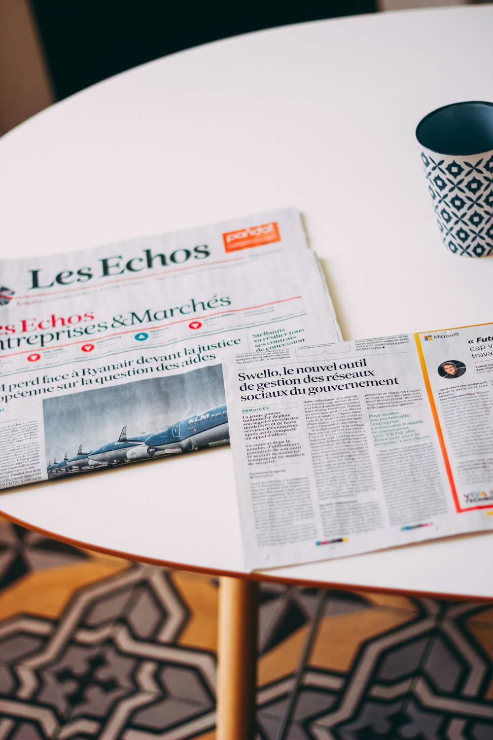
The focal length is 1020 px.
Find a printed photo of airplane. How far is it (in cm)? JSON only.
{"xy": [151, 443], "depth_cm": 81.1}
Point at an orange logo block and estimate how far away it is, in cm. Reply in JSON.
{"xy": [251, 237], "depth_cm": 96.6}
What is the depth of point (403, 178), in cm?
99.6
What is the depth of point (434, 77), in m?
1.107
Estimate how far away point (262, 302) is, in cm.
90.5
